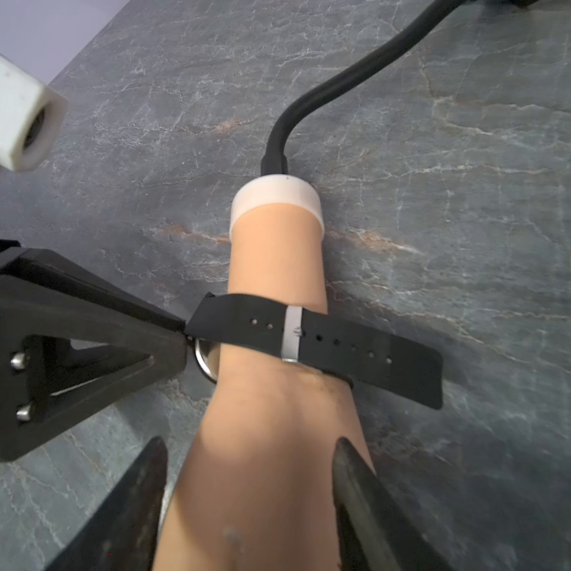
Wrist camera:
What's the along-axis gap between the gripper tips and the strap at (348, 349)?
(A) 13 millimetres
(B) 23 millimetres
B
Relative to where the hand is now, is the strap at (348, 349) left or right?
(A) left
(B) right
B
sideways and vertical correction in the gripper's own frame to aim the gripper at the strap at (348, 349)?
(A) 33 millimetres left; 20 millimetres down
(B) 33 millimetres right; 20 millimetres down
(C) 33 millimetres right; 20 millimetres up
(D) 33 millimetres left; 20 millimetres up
C
